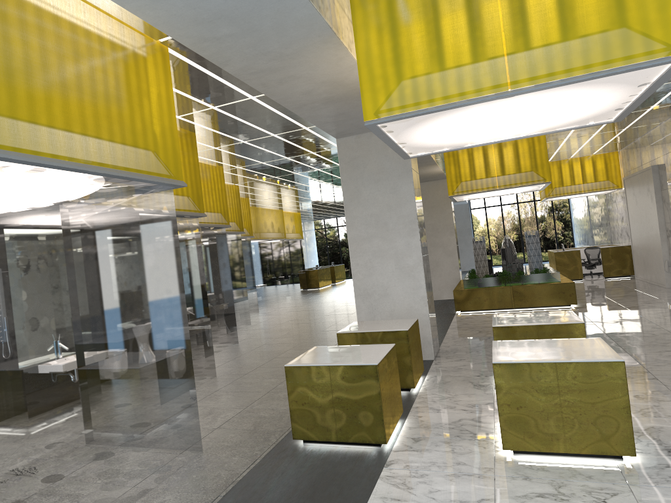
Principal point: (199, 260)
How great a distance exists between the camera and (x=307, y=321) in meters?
22.4

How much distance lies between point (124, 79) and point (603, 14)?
5.21 metres

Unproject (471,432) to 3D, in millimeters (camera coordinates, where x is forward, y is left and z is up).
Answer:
(7667, -3718, -2367)

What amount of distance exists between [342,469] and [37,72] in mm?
5747

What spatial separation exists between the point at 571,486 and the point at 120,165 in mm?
6009

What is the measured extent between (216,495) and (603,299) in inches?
748

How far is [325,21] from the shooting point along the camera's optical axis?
21.6ft

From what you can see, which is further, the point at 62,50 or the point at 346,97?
the point at 346,97

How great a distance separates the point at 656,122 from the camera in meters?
19.4

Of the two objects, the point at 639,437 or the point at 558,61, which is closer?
the point at 558,61

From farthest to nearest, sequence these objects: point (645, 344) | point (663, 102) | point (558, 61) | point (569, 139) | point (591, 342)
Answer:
1. point (569, 139)
2. point (663, 102)
3. point (645, 344)
4. point (591, 342)
5. point (558, 61)

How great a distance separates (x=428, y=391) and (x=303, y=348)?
630cm

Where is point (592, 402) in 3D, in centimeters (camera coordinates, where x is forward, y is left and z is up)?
(623, -437, -159)

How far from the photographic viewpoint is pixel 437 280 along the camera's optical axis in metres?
25.3

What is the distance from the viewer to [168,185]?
7856mm

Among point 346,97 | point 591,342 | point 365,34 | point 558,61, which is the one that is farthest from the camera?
point 346,97

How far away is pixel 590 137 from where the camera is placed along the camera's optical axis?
20948mm

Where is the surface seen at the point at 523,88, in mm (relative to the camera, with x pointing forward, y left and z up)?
(5913, -3435, 1812)

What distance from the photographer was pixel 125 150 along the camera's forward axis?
22.8ft

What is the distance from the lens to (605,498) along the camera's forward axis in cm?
544

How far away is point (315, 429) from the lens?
773 cm

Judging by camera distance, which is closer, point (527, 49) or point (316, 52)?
point (527, 49)

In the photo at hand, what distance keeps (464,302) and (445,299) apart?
564 centimetres
